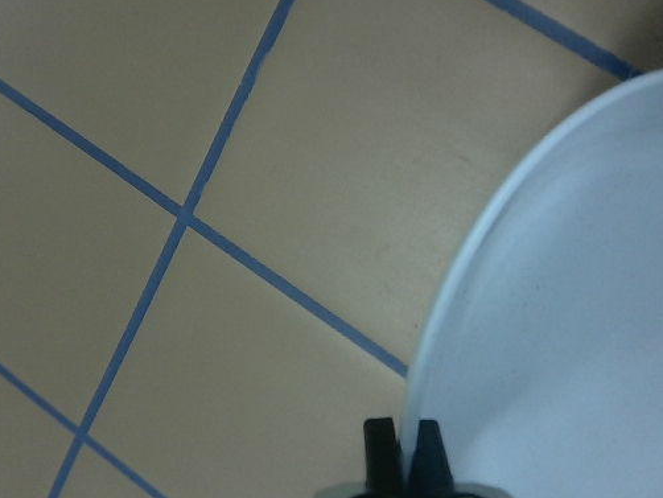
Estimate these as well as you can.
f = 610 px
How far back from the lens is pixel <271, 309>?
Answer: 0.500 meters
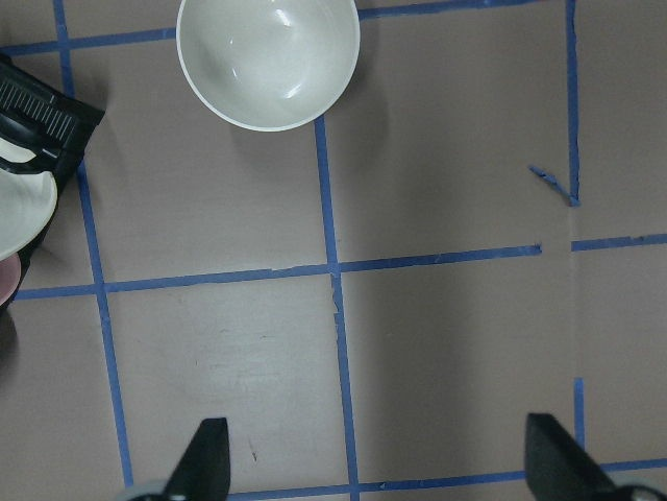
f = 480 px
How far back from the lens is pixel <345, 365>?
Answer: 0.502 meters
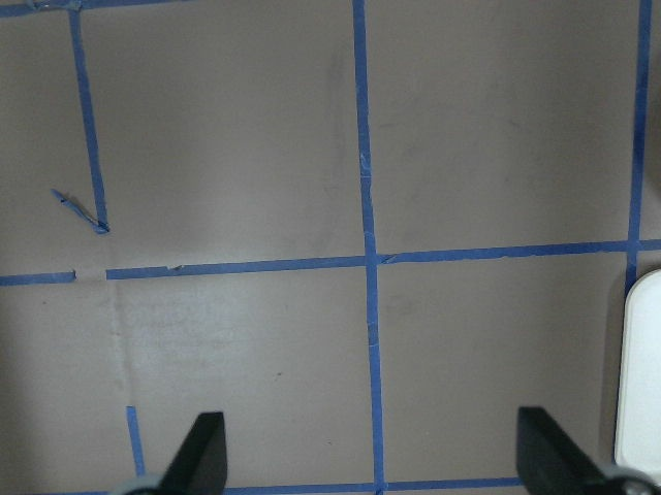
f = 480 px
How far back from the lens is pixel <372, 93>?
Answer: 0.418 meters
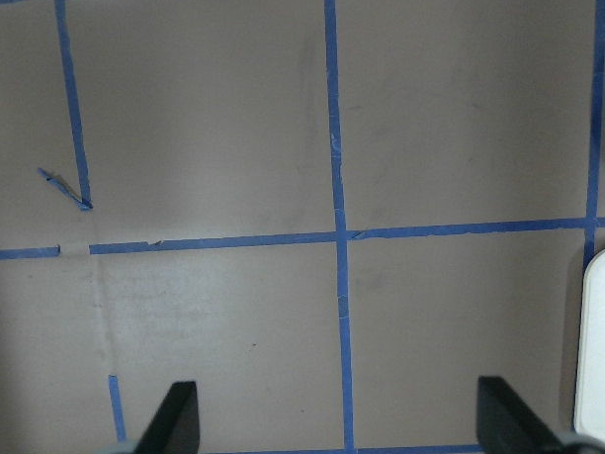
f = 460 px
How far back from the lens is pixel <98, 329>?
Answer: 0.477 meters
